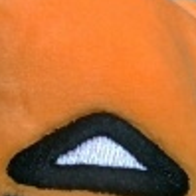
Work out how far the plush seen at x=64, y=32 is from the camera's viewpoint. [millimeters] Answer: 85
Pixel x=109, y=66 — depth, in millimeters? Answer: 84
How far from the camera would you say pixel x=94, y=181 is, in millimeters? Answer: 76
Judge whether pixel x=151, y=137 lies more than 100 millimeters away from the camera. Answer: no
